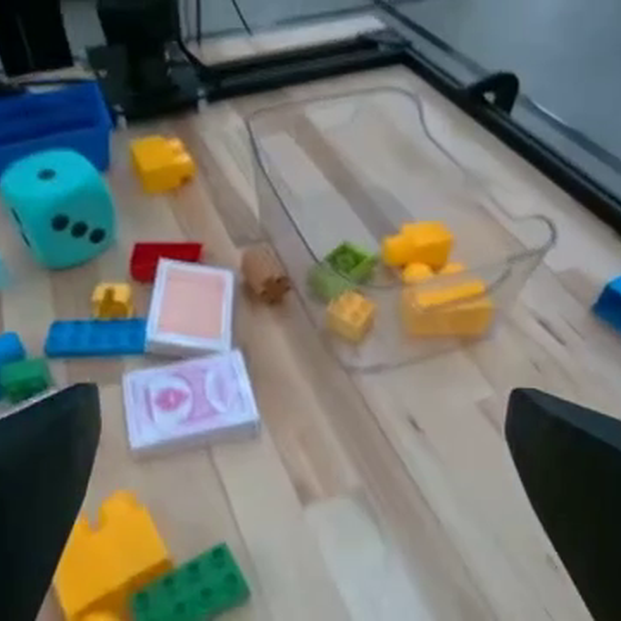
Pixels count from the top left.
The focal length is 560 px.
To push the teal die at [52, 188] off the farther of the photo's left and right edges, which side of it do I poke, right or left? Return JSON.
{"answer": "left"}

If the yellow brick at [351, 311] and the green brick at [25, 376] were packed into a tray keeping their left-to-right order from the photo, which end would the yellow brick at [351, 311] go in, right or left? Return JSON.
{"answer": "right"}

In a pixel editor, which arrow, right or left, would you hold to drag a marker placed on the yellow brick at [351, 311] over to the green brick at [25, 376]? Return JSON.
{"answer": "left"}

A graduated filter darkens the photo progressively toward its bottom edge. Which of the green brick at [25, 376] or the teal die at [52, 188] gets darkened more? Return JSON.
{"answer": "the green brick"}

